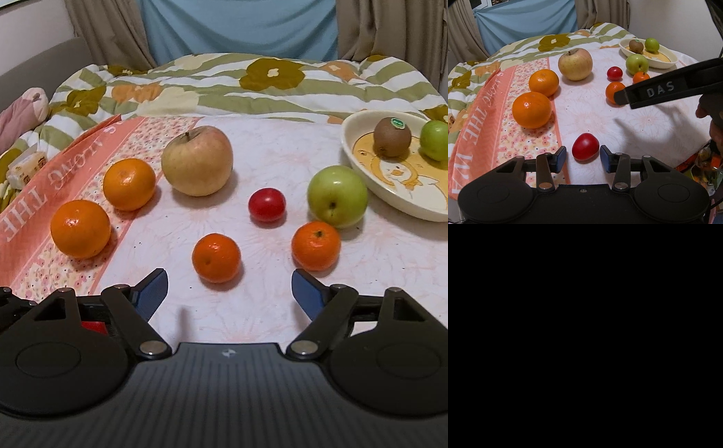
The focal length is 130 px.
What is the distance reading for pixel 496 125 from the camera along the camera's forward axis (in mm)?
204

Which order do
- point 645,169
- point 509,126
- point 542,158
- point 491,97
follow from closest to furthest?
point 645,169, point 542,158, point 509,126, point 491,97

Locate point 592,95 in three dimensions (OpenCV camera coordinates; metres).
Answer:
(0.016, -0.044, 0.235)

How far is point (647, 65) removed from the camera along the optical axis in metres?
0.244

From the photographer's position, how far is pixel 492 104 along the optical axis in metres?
0.231

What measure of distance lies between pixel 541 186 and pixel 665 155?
0.168 meters

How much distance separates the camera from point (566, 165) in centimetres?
15.7

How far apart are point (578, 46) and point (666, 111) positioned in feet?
2.569

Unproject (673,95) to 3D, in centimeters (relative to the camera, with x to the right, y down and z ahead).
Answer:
(6.0, -1.6, 6.8)

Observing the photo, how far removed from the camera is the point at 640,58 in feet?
0.785

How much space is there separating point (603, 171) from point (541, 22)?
1594 millimetres

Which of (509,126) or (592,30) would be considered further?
(592,30)

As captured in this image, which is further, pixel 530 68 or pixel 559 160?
pixel 530 68

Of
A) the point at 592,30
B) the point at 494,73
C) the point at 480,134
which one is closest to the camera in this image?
the point at 480,134

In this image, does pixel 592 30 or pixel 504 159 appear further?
pixel 592 30

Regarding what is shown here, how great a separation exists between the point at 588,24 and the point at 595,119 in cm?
134.7

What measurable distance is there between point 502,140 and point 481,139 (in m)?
0.039

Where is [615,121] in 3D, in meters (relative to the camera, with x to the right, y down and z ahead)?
(0.050, 0.003, 0.195)

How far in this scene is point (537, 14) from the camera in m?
1.009

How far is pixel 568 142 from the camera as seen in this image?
7.03 inches

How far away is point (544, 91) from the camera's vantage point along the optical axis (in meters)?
0.216

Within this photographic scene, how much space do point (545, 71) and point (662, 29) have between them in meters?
1.241

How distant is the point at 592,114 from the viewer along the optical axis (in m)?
0.207
